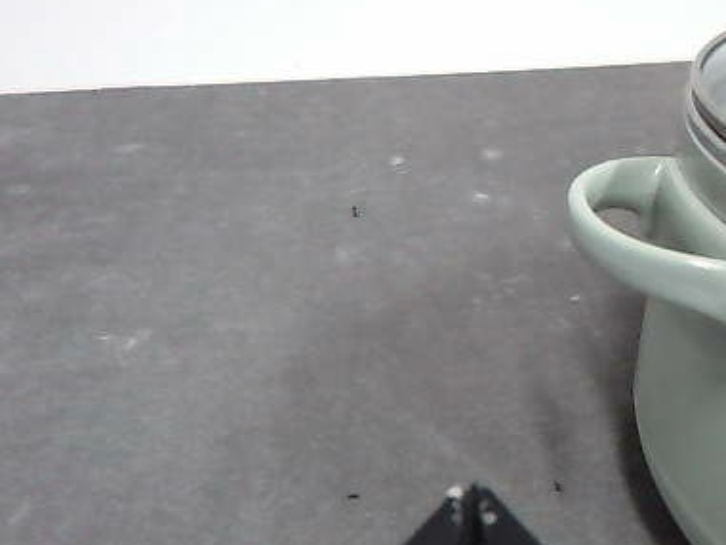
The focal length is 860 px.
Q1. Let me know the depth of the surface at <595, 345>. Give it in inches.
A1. 14.6 in

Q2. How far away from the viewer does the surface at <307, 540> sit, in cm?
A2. 28.4 cm

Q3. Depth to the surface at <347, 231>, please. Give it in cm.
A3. 48.6 cm

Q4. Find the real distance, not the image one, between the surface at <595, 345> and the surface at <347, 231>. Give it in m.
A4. 0.168 m

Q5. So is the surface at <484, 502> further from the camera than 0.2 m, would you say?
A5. no

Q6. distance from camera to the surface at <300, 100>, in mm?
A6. 699 mm

